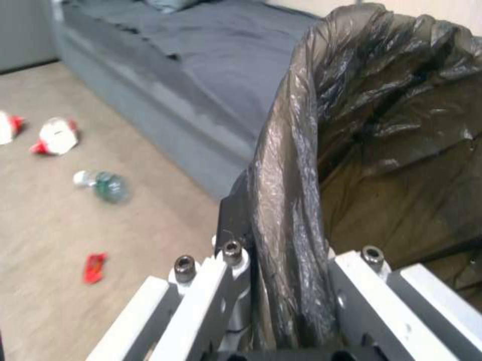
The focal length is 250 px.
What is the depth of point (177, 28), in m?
0.771
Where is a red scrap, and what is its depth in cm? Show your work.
Location: (94, 265)
Edge pixels: (84, 266), (103, 269)
Size in the image = √((103 - 84)² + (269 - 266)²) = 19 px
Actual size ≈ 4.3 cm
Distance = focal length · actual size / size in the image = 250 · 4.3 / 19 = 56.6 cm
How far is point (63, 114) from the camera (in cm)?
100.6
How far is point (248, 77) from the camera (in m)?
0.570
